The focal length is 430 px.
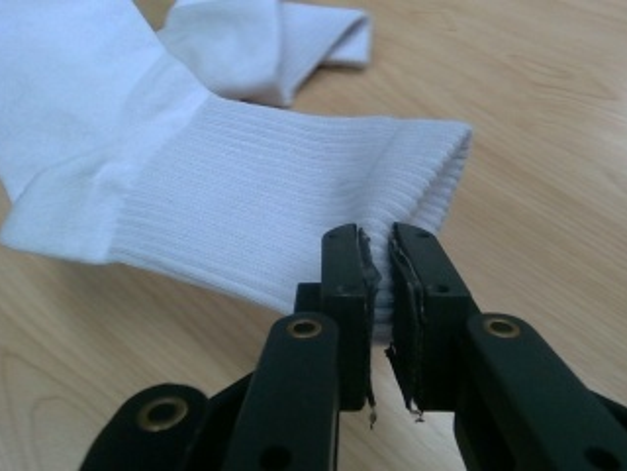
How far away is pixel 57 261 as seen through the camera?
0.670ft

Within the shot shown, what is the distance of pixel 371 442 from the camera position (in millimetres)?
150

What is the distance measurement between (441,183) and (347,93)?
142mm

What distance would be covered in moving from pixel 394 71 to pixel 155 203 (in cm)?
16.8

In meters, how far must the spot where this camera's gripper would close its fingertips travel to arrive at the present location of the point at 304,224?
0.021

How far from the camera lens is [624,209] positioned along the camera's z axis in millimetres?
182

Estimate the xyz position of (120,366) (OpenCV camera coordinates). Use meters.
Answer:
(-0.078, 0.053, 0.176)

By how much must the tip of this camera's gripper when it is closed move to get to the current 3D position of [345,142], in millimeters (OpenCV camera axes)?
(-6, -36, 14)

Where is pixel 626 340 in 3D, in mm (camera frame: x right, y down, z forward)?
(120, 40, 156)

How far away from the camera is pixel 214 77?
0.227 meters

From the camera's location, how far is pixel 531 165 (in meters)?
0.199

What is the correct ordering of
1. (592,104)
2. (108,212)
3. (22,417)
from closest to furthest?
(108,212) < (22,417) < (592,104)

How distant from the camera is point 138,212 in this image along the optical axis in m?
0.130

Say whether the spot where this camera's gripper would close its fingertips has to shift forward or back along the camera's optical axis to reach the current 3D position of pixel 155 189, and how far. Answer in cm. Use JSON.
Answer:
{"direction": "forward", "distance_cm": 2.4}

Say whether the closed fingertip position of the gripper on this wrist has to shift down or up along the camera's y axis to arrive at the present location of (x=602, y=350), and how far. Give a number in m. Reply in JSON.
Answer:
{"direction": "down", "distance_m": 0.035}

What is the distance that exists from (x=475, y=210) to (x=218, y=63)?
154 mm

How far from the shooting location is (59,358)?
0.181m

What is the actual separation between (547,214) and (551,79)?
8.9cm

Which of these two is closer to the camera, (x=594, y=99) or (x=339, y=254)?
(x=339, y=254)

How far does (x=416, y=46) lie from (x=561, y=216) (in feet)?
0.439

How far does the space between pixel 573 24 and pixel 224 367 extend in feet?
0.895

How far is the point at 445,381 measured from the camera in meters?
0.075

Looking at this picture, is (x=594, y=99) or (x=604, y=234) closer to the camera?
(x=604, y=234)

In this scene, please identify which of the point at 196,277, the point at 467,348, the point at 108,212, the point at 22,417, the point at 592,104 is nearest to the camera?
the point at 467,348

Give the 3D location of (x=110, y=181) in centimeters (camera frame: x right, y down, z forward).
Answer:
(-6.5, -1.7, 14.0)

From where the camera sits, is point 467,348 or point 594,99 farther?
point 594,99

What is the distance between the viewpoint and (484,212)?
0.622ft
